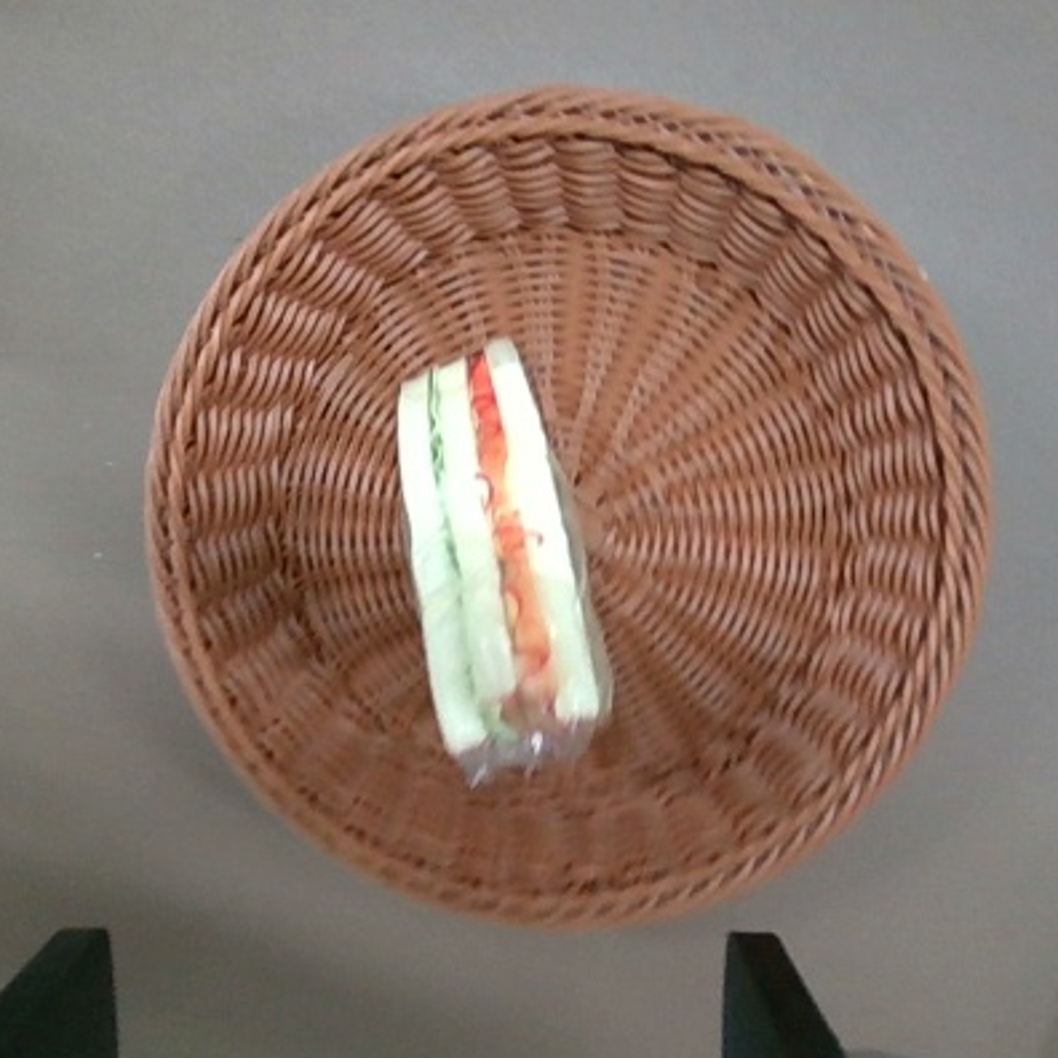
Q: 0.1m: is the round reddish-brown wicker basket at (789,442) wider than that? Reply YES or NO.
A: YES
Q: Depth of the round reddish-brown wicker basket at (789,442) from the viewer (m)?
A: 0.386m
Q: The wrapped triangular white-bread sandwich at (500,573) is how far from the camera (m)?
A: 0.319m
